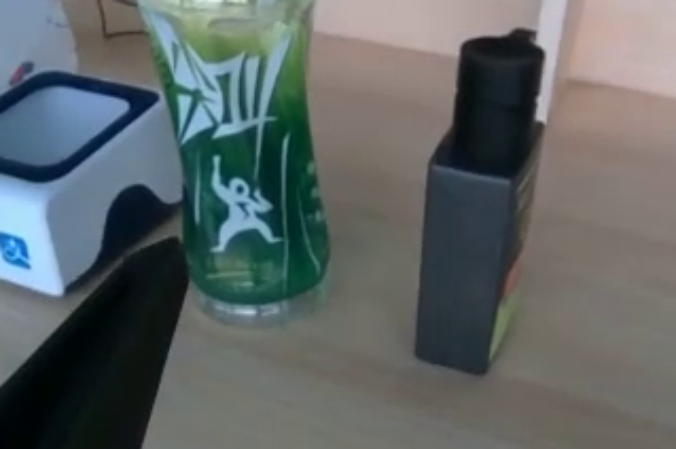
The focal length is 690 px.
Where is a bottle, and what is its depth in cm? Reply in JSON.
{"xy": [484, 162], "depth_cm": 26.7}
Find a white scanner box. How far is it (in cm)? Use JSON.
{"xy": [45, 181], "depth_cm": 32.3}
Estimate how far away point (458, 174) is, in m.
0.264
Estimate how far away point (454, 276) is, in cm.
28.7
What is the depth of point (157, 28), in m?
0.251
